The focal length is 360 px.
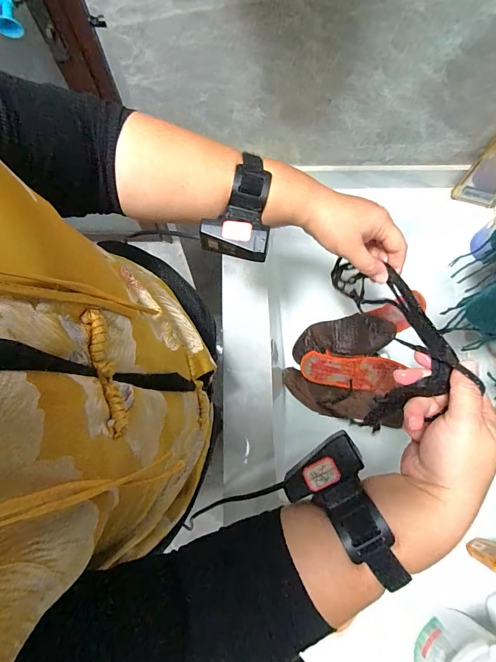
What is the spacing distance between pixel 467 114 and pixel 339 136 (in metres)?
0.18

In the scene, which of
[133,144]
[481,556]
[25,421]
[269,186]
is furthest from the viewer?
[481,556]

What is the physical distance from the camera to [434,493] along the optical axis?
27.2 centimetres

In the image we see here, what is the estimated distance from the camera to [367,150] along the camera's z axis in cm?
58.0

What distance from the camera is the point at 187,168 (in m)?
0.33

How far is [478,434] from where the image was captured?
0.876ft

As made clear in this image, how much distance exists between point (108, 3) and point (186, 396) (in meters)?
0.41

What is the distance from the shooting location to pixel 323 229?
0.37m

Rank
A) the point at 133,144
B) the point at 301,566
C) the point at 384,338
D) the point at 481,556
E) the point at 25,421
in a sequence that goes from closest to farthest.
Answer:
the point at 25,421 → the point at 301,566 → the point at 133,144 → the point at 481,556 → the point at 384,338

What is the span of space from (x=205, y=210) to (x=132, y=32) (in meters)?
0.23

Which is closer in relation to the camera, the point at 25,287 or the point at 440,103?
the point at 25,287

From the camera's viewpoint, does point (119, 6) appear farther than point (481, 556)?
No

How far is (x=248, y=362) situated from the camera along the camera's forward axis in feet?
1.90

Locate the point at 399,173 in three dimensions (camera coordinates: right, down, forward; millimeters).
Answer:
(262, -273, 617)

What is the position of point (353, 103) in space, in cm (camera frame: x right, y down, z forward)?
(14.6, -31.5, 48.8)

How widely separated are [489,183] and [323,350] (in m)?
0.40

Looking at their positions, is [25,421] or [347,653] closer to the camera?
[25,421]

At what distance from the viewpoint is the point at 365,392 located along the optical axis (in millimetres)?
692

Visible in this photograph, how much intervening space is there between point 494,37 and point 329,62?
0.19 metres

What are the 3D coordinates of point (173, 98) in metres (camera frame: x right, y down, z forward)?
(-0.101, -0.315, 0.471)

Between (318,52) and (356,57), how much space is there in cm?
4.7

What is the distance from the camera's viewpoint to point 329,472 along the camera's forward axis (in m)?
0.30

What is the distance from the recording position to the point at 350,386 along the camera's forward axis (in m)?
0.69
